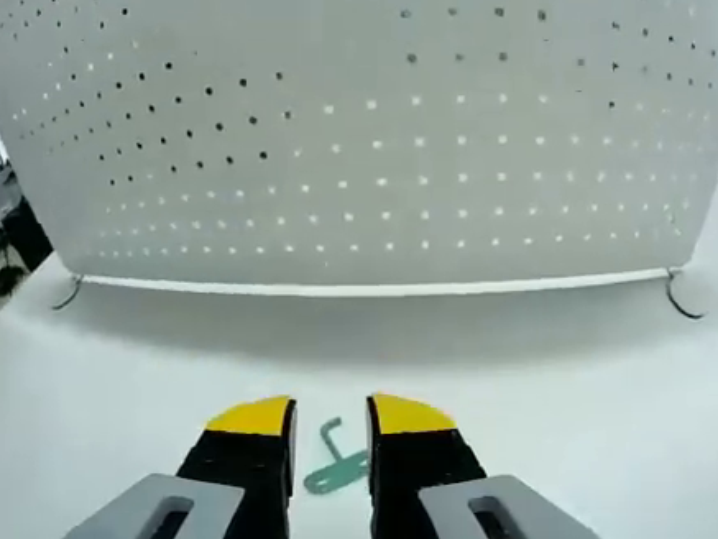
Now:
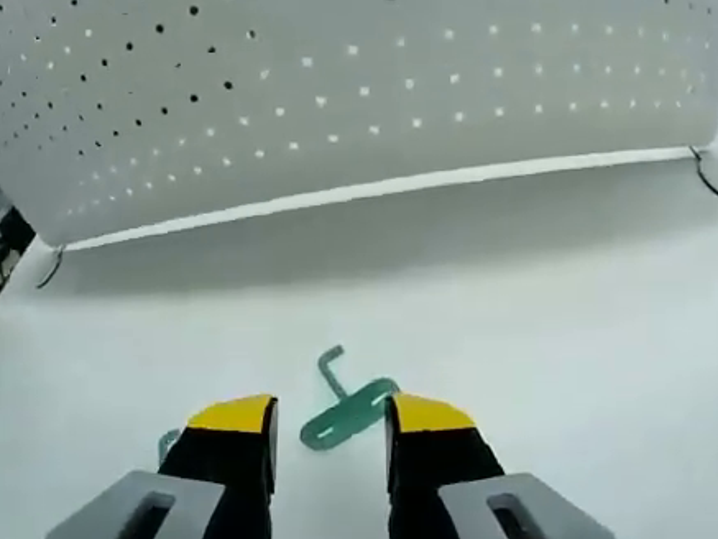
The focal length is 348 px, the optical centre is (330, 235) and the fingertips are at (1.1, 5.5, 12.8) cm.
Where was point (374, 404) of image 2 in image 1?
[363, 464]
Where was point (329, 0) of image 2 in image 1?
[361, 95]
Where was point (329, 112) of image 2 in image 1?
[348, 195]
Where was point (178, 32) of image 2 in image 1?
[224, 97]
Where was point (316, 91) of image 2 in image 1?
[339, 176]
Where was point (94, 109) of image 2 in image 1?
[133, 146]
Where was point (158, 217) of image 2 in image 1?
[177, 275]
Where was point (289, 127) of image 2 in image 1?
[311, 203]
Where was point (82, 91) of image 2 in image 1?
[124, 127]
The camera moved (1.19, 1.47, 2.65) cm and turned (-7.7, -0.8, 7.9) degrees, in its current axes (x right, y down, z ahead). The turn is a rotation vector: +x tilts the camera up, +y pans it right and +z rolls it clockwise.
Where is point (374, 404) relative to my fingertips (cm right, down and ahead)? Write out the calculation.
Same point in image 1: (363, 464)
Lens distortion: too large to triangulate
Depth ≈ 12.7 cm
Right of the camera ≈ 1.7 cm
Down from the camera ≈ 6.8 cm
Offset = (right, down, depth) - fingertips = (1.7, 6.8, 12.7) - (1.1, 5.5, 12.8) = (0.6, 1.3, -0.1) cm
Between the fingers? maybe
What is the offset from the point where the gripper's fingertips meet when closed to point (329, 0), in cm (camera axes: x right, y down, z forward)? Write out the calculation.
Same point in image 1: (361, 95)
Lens distortion: too large to triangulate
Depth ≈ 14.6 cm
Right of the camera ≈ -0.1 cm
Down from the camera ≈ -11.8 cm
Offset = (right, down, depth) - fingertips = (-0.1, -11.8, 14.6) - (1.1, 5.5, 12.8) = (-1.2, -17.3, 1.8) cm
Between the fingers? no
